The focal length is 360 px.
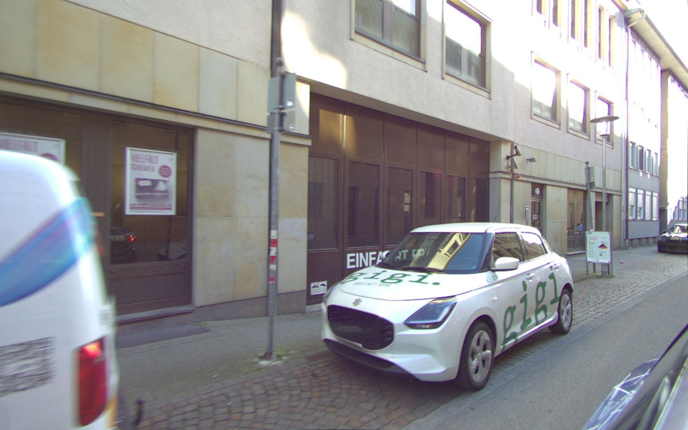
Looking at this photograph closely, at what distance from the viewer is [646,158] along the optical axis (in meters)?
20.4

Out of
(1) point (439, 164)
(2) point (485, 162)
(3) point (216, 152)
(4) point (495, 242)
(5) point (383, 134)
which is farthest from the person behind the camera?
(2) point (485, 162)

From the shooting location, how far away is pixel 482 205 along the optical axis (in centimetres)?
1138

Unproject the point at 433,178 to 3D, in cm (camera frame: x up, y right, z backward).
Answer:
(84, 253, -960)

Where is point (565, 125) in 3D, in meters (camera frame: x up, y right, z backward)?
(3.20, 8.83, -13.86)

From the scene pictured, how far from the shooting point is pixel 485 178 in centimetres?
1130

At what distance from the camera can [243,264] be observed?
225 inches

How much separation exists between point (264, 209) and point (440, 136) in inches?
226

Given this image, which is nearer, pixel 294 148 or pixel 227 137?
pixel 227 137

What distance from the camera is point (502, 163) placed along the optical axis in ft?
36.4

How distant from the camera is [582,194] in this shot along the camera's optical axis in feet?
51.7

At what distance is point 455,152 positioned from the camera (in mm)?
10191

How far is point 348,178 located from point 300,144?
5.34 ft

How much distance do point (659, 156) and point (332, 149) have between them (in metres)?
25.3

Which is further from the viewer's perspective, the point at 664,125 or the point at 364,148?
the point at 664,125

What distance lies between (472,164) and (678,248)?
13.6 m

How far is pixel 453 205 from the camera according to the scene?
10.1 m

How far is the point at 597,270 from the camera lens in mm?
10844

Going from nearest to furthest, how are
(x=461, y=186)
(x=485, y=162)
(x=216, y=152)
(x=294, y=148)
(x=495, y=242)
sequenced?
(x=495, y=242), (x=216, y=152), (x=294, y=148), (x=461, y=186), (x=485, y=162)

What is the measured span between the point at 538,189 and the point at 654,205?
14.6m

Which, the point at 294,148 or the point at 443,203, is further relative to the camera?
the point at 443,203

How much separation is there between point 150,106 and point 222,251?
7.22 feet

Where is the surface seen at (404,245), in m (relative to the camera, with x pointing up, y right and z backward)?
(-0.43, 0.83, -4.55)
